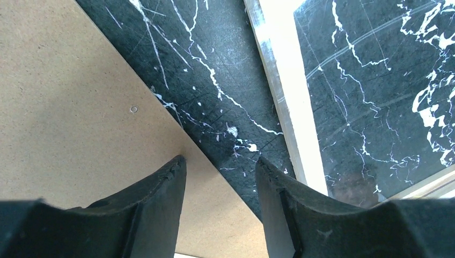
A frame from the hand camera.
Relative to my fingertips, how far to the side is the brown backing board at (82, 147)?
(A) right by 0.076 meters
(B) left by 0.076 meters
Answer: B
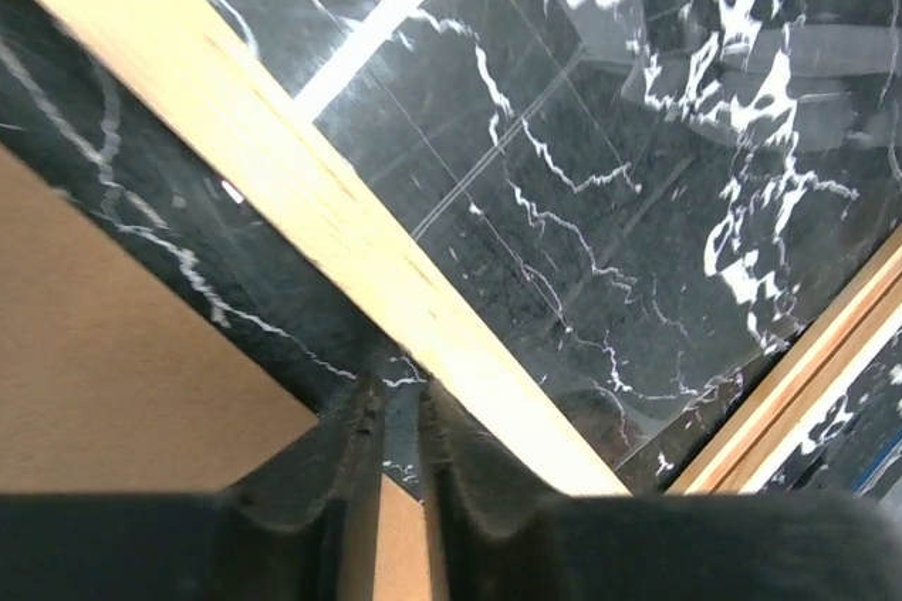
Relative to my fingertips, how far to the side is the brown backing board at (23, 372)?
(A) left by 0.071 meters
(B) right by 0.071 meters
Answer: A
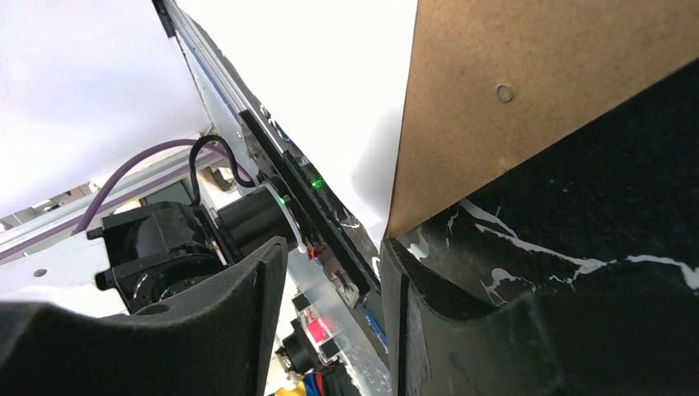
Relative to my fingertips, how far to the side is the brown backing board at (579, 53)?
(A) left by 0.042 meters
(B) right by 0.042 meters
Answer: B
